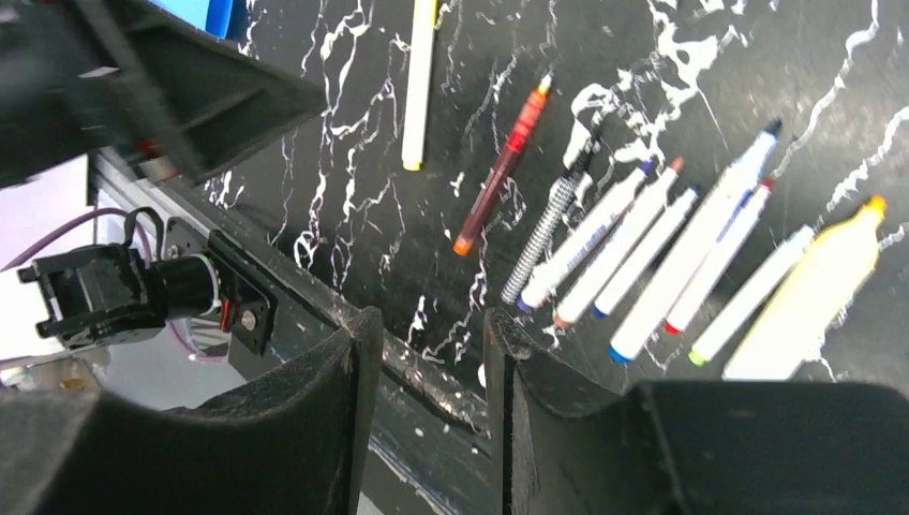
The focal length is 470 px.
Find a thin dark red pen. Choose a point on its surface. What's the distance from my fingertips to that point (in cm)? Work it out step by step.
Where the fingertips would meet: at (430, 317), depth ≈ 14.9 cm
Thin dark red pen: at (502, 170), depth ≈ 28.2 cm
Forward = object depth - fingertip depth = 28.2 - 14.9 = 13.3 cm
Right of the fingertips ≈ 3.6 cm
Down from the fingertips ≈ -7.3 cm
Straight-line distance = √(forward² + right² + down²) = √(13.3² + 3.6² + (-7.3)²) = 15.6 cm
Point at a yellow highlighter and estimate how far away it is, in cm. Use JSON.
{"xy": [815, 300], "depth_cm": 20.2}
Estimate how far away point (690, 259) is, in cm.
23.0
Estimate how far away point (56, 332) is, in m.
0.356
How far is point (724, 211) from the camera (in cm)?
21.8
